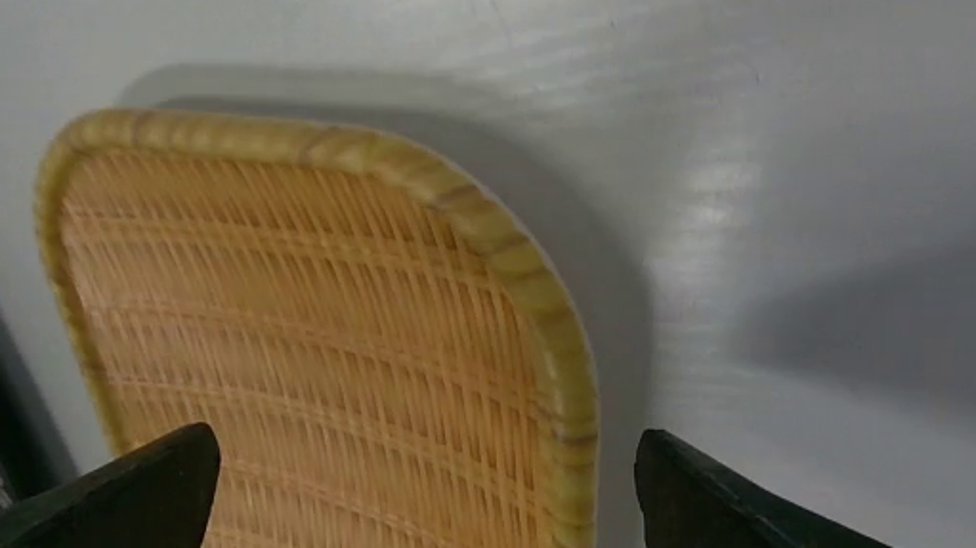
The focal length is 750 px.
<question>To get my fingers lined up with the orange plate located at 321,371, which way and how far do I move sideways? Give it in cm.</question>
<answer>3.4 centimetres to the left</answer>
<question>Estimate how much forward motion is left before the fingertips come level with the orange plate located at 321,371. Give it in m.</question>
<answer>approx. 0.058 metres</answer>
